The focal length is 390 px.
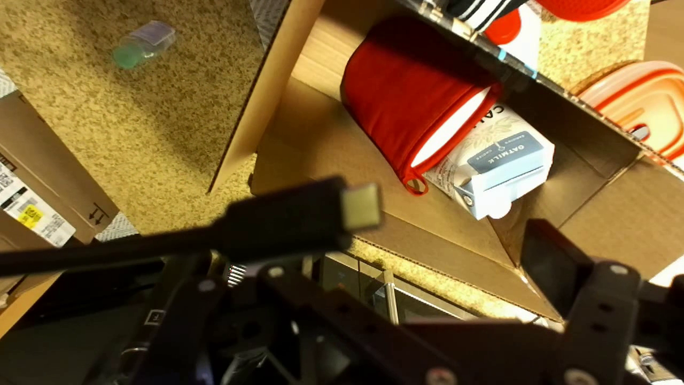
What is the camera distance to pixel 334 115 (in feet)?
1.671

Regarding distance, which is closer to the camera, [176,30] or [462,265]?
[462,265]

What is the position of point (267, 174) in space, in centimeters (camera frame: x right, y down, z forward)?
(-6.3, -1.5, 32.1)

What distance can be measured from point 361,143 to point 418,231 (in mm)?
146

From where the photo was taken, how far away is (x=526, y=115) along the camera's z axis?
1.696ft

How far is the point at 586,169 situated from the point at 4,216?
900 mm

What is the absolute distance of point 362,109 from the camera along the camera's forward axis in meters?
0.493

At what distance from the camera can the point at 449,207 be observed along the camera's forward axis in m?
0.475

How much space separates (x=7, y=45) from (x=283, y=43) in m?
0.509

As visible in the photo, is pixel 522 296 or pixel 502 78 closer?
pixel 522 296

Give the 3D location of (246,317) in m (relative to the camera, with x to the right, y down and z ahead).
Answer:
(-0.028, 0.036, 0.113)

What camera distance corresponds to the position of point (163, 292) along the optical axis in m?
0.639

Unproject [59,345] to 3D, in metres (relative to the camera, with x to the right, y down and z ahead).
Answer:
(-0.694, 0.370, 0.956)

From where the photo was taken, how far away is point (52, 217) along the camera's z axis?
2.061ft

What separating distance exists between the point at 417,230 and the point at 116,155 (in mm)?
499

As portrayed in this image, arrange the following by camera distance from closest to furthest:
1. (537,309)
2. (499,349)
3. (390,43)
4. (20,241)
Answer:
(499,349)
(537,309)
(390,43)
(20,241)

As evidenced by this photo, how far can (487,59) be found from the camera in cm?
50.8

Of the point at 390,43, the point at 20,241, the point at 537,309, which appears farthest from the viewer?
the point at 20,241

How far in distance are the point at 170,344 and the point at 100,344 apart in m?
1.098

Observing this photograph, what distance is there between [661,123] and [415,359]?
0.637 m

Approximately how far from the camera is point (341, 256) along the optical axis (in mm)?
708

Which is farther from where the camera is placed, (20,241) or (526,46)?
(20,241)

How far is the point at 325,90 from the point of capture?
1.798ft
